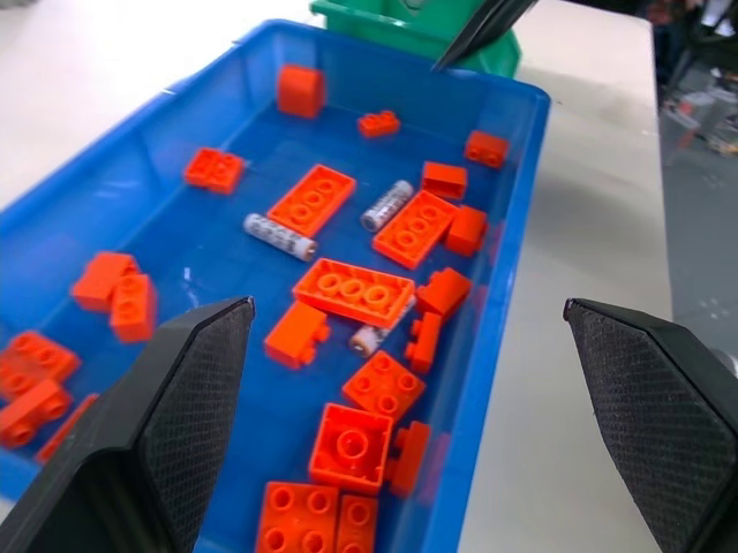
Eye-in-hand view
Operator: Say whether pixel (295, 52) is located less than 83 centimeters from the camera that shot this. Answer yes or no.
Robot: yes
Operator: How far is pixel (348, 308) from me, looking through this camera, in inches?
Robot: 9.3 inches
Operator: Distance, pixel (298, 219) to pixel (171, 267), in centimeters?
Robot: 7.9 centimeters
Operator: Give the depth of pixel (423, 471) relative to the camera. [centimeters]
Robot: 18.3 centimeters
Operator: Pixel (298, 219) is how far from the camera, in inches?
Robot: 10.9 inches
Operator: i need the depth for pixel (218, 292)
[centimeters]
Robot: 25.3 centimeters
